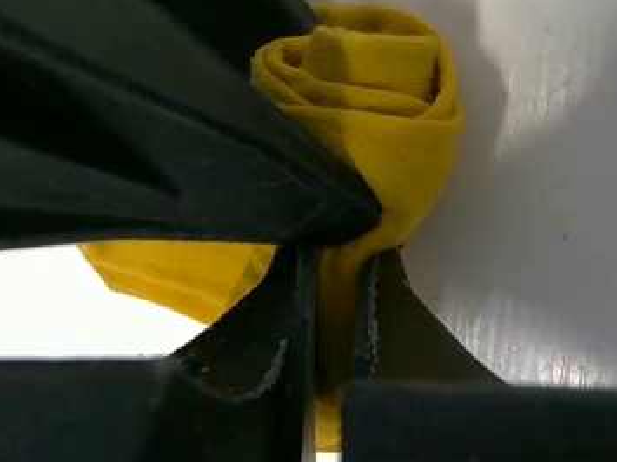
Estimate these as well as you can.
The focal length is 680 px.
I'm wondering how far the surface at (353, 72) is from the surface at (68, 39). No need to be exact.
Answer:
2 inches
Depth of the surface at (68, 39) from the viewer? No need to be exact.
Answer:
3 inches
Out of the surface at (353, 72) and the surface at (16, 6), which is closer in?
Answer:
the surface at (16, 6)
